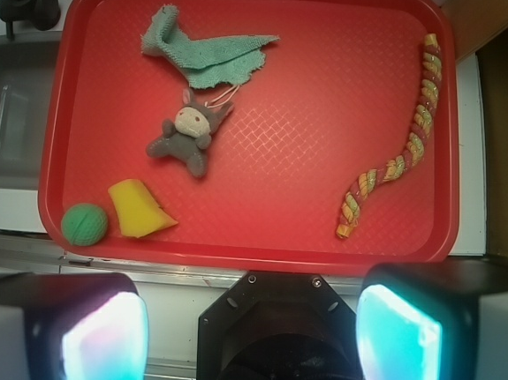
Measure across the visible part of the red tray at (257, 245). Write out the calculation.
Real span ≈ 40.7 cm
Edges: (50, 108), (456, 134)
Span in pixels = √((456 − 50)² + (134 − 108)²) = 407 px
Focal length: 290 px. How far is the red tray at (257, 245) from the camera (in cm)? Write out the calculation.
Distance = focal length × real span ÷ span in pixels = 290 × 40.7 ÷ 407 = 29.0 cm
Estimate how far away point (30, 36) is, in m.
0.31
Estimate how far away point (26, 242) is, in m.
0.29
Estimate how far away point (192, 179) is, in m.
0.29
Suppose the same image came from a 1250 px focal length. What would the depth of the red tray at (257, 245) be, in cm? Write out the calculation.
Distance = focal length × real span ÷ span in pixels = 1250 × 40.7 ÷ 407 = 125.0 cm
